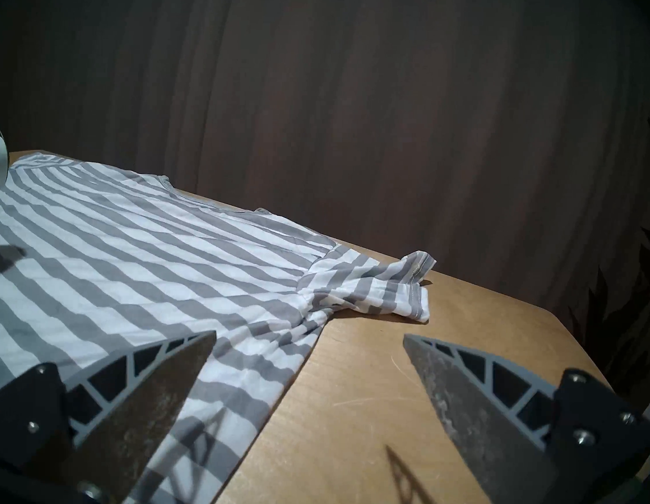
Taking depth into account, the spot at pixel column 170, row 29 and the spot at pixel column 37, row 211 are 114 centimetres apart.
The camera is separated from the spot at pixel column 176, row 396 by 8 centimetres.
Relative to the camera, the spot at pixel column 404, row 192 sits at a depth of 99 centimetres.
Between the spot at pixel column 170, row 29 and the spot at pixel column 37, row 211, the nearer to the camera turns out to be the spot at pixel column 37, row 211.
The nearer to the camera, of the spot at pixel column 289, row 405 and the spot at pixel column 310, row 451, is the spot at pixel column 310, row 451.
